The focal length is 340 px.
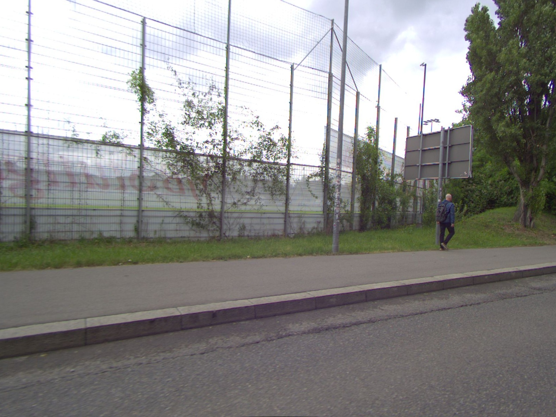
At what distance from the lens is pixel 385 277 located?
6.50 metres

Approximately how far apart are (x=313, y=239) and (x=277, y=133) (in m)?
3.94

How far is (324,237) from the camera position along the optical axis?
11.5m

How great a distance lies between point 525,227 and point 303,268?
16.8m

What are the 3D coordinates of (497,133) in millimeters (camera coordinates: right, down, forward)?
(10576, -3487, 16369)

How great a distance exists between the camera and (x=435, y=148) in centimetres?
1344

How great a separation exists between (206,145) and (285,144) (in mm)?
2776

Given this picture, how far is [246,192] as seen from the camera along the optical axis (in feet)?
38.2

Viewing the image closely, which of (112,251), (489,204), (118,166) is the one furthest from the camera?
(489,204)

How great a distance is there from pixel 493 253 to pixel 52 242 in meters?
12.4

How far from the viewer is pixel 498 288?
6.61 metres

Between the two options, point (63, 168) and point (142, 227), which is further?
point (142, 227)

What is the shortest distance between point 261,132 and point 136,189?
4.51 meters

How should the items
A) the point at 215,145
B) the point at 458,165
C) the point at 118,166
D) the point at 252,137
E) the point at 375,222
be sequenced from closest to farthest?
the point at 118,166 < the point at 215,145 < the point at 252,137 < the point at 458,165 < the point at 375,222

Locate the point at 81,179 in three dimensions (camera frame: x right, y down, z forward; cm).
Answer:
(-508, -72, 892)

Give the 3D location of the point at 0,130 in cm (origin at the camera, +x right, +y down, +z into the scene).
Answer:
(-641, -174, 801)

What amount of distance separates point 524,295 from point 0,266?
9342mm

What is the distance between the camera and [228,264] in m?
7.03

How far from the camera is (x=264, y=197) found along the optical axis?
1205cm

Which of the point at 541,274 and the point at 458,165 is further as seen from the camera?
the point at 458,165

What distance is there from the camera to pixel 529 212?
729 inches

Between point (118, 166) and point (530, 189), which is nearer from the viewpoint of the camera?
point (118, 166)

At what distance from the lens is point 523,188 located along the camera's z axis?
1865 centimetres
